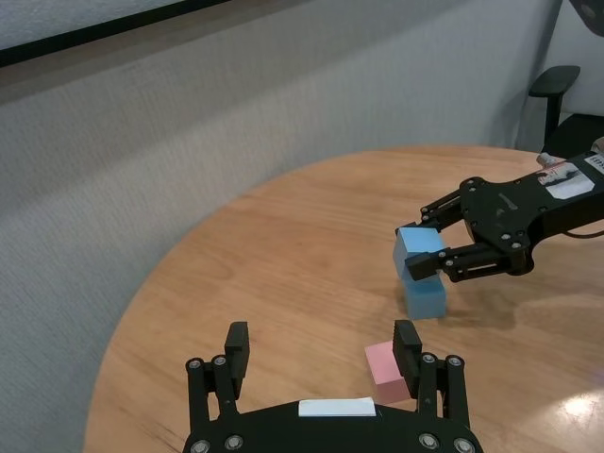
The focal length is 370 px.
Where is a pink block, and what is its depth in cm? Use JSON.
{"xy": [391, 386], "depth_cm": 24.9}
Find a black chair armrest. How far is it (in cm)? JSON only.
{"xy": [554, 82], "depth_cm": 99.9}
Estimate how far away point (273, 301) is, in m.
0.361
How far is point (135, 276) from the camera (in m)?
0.462
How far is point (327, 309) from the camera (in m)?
0.341
